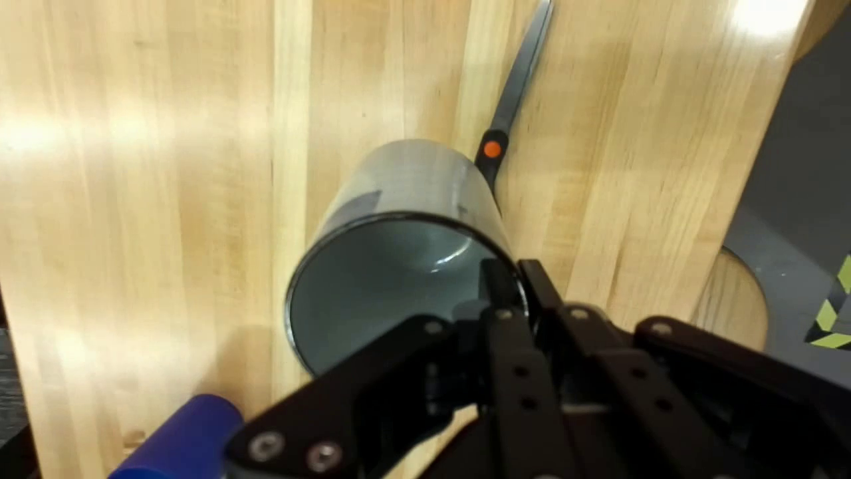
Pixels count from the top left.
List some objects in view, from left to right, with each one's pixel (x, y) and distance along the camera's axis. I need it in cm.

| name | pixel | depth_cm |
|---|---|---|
| blue cylinder | [191, 444] | 40.9 |
| black-handled scissors | [494, 143] | 33.5 |

